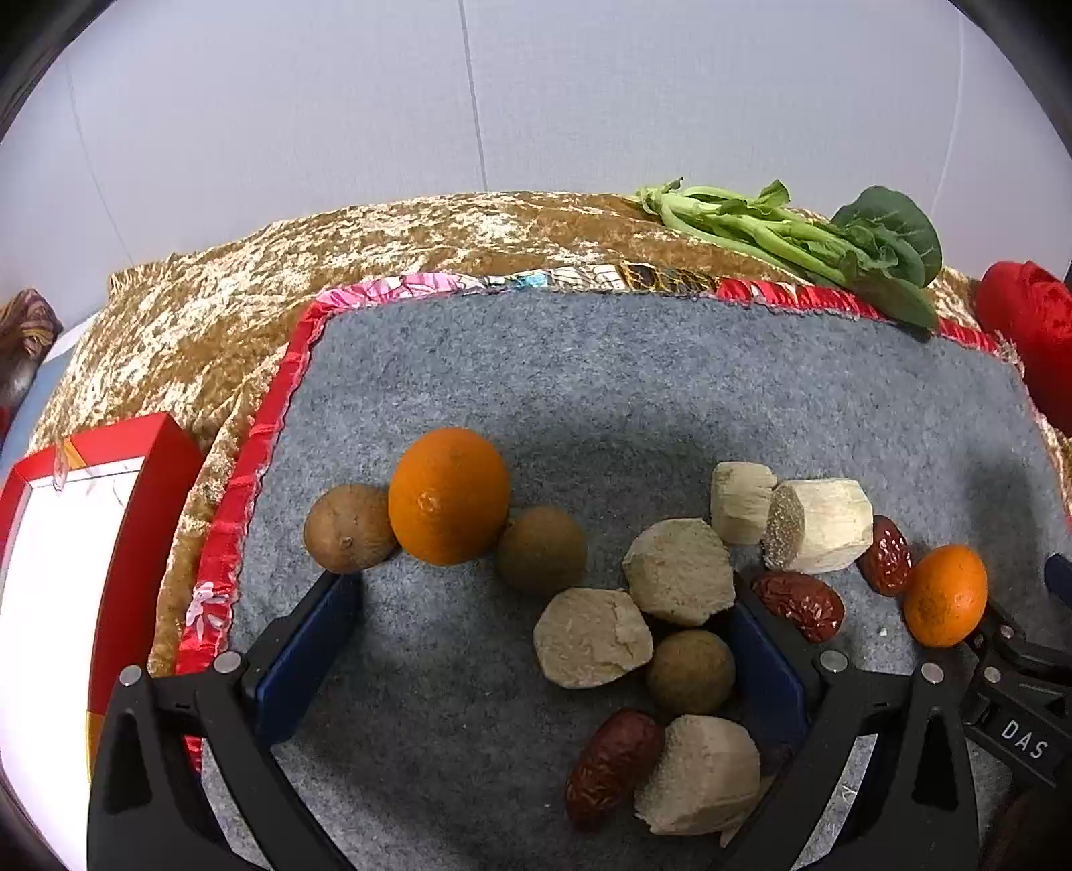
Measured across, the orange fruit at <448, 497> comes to 2.7 centimeters.
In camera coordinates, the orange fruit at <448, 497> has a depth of 8.4 centimeters.
